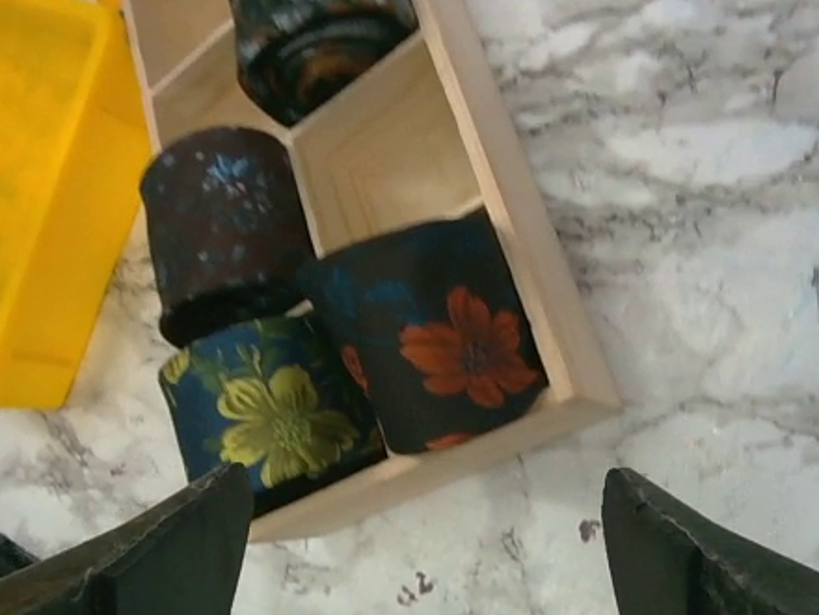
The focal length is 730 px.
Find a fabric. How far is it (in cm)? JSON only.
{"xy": [421, 310], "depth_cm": 22.4}
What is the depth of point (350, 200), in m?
0.332
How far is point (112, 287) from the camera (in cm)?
45.1
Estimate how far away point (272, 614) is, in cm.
35.9
